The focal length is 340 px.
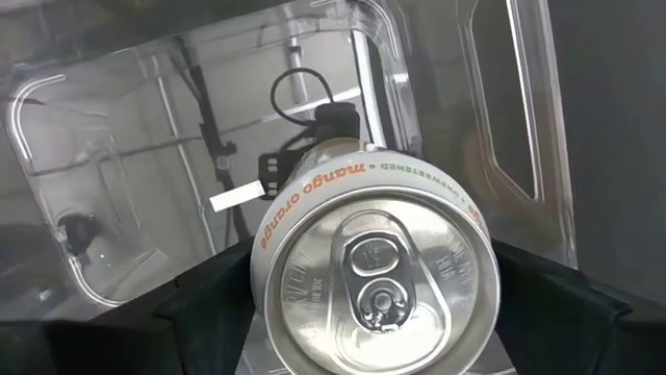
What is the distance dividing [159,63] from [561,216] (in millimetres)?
258

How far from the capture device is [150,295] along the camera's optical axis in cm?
6.5

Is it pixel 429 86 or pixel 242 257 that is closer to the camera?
pixel 242 257

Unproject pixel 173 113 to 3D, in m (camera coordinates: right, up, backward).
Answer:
(-0.095, 0.044, -0.197)

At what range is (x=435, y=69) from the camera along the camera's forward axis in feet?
0.64

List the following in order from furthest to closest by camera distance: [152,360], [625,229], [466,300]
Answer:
[625,229]
[466,300]
[152,360]

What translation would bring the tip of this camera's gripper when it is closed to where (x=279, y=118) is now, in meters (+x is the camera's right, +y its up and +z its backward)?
(-0.043, 0.060, -0.088)

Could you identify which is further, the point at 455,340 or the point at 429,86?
the point at 429,86

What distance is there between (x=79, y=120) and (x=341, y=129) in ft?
0.51

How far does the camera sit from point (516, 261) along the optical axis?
8.5cm

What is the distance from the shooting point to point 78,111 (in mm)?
196

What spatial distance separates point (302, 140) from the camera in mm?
199

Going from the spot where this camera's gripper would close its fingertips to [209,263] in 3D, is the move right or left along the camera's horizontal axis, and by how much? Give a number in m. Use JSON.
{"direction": "left", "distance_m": 0.041}

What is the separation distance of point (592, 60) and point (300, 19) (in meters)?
0.17

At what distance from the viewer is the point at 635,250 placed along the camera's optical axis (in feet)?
0.70

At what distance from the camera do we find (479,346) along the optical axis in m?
0.08

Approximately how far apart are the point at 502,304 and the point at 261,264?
62mm

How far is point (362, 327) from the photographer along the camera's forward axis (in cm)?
8.0

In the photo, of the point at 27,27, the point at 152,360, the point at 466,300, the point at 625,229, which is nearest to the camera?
the point at 152,360

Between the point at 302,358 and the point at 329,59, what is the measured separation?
159 millimetres

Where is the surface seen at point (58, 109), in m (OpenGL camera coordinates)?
(-0.162, 0.046, -0.196)

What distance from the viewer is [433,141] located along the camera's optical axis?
0.655 ft

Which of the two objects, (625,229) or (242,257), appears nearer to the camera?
(242,257)

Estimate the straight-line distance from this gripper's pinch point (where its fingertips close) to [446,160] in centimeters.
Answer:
11.3

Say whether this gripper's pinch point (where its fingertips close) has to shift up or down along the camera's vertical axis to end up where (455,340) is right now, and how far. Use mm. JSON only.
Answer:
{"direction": "down", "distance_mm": 19}

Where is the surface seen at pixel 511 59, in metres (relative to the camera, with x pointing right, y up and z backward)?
(0.102, 0.074, -0.193)

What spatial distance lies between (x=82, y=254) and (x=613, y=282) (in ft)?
1.11
